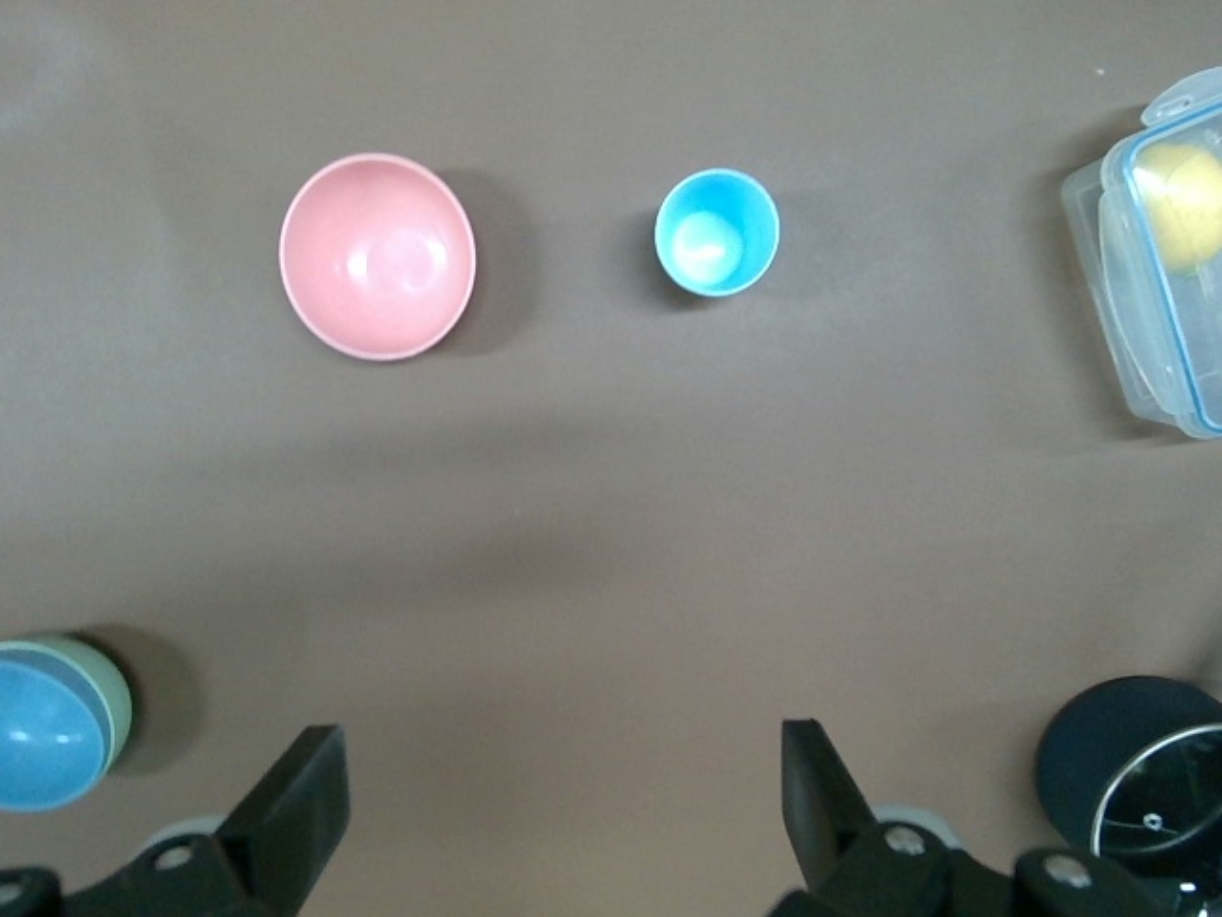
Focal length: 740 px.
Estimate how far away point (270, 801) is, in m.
0.119
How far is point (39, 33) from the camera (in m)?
0.532
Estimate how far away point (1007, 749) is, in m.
0.591
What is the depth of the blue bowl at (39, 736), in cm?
57.8
